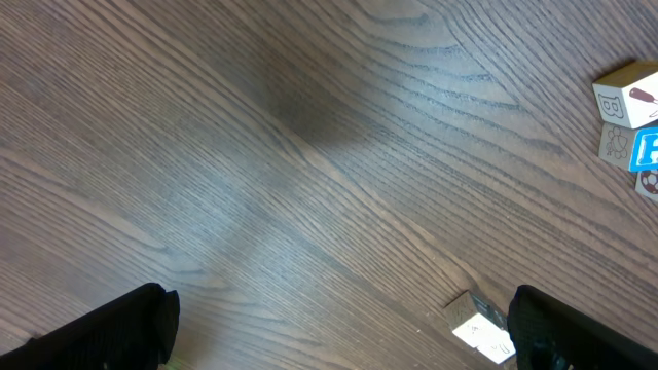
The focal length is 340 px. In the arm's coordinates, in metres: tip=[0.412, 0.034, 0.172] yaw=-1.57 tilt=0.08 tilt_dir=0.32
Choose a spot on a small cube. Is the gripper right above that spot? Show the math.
Small cube: pixel (627, 88)
Going straight down, the gripper lands at: (335, 143)
Error right in the image ≈ 0.181 m
Error up in the image ≈ 0.048 m
Image right, in the arm's axes = (cos(yaw), sin(yaw)) = (cos(-1.57), sin(-1.57)) = (0.001, -1.000)
Image up, in the arm's axes = (-sin(yaw), cos(yaw)) = (1.000, 0.001)
Move = error right × image right + error up × image up = 0.181 × (0.001, -1.000) + 0.048 × (1.000, 0.001) = (0.048, -0.181) m
New position = tip + move = (0.412, 0.034) + (0.048, -0.181) = (0.460, -0.147) m
Distance to move = √(0.048² + (-0.181)²) = 0.187 m
Lined up (within 0.02 m)? 0.187 ≥ 0.02, so no
